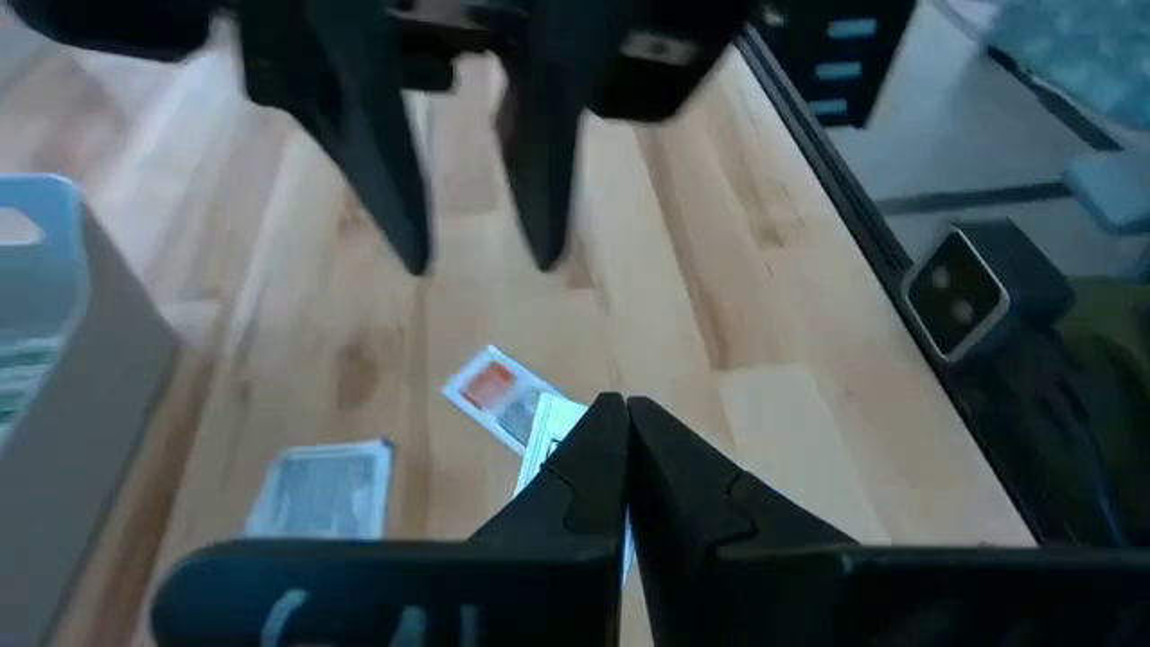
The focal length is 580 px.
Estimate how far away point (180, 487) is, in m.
0.228
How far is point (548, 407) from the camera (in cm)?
24.6
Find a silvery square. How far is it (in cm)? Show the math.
Location: (324, 489)
Endpoints: (261, 488), (389, 488)
Size in pixels = 389 − 261 = 128 px
Physical size ≈ 5.1 cm
Distance = focal length × physical size ÷ size in pixels = 580 × 5.1 ÷ 128 = 23.1 cm
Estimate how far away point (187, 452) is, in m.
0.238
